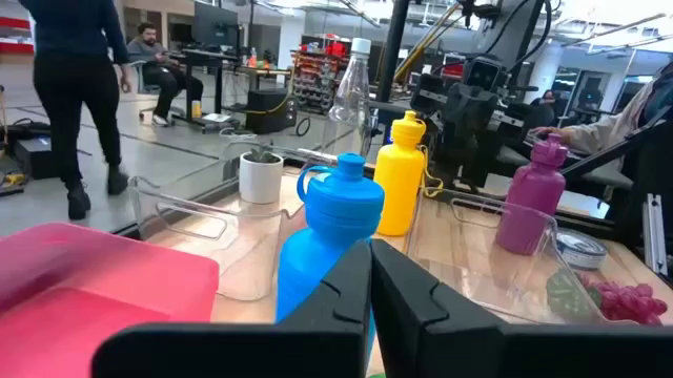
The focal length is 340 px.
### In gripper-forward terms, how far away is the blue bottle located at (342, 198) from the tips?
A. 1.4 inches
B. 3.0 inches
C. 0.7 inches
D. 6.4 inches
B. 3.0 inches

